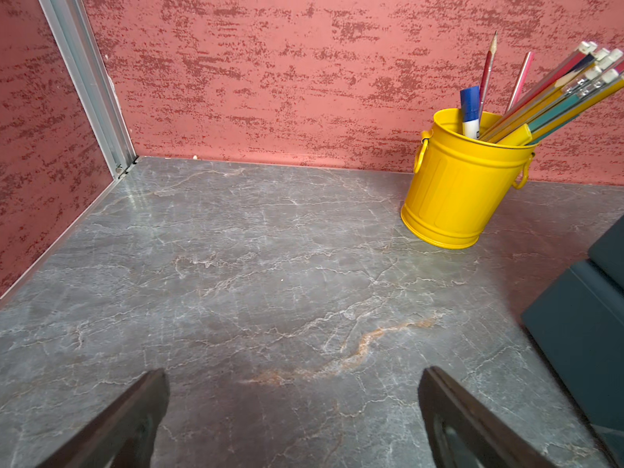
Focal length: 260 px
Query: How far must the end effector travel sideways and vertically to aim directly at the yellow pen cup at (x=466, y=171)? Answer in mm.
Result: Right: 164 mm and up: 24 mm
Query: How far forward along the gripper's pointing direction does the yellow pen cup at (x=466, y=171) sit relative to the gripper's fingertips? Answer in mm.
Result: 184 mm
